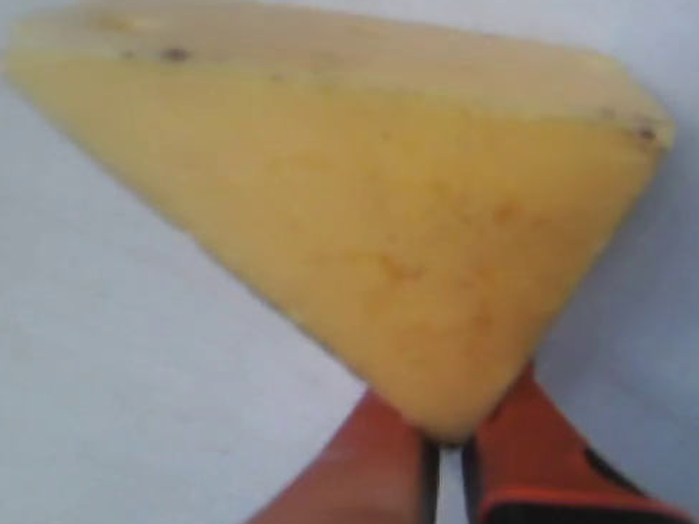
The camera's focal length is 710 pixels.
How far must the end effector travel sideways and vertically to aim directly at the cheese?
0.5 centimetres to the left, 5.0 centimetres up
